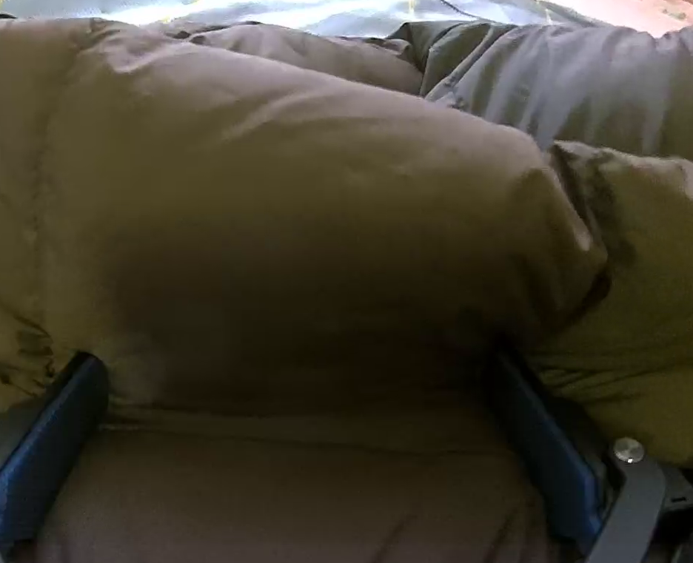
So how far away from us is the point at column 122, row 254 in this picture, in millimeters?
around 77 millimeters
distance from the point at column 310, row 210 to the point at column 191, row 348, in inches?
around 1.4 inches
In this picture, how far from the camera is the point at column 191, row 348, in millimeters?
around 84 millimeters
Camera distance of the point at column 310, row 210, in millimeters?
around 74 millimeters
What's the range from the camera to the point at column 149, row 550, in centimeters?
around 6.3 centimeters
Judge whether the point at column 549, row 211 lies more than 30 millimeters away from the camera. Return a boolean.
true
